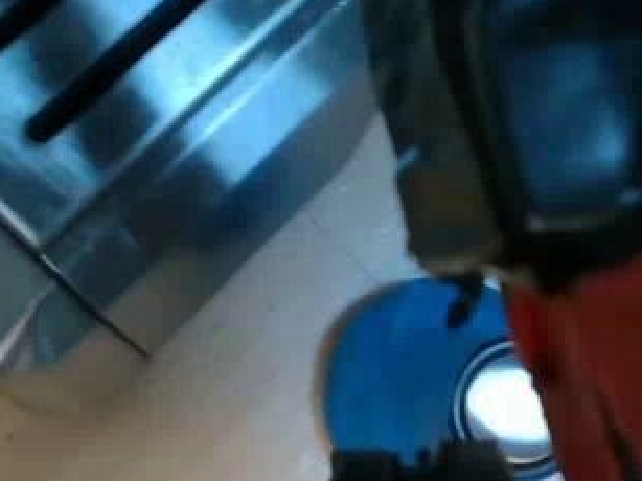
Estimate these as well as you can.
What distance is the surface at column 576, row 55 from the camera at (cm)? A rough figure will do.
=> Around 8 cm.
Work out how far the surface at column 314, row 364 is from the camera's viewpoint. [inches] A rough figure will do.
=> I'd estimate 11 in.
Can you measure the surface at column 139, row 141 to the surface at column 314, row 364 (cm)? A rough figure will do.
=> Best guess: 8 cm.
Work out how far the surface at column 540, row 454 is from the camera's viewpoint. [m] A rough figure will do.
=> It's 0.20 m away.
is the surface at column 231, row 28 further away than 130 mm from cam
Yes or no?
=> yes
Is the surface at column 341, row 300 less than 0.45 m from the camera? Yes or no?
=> yes
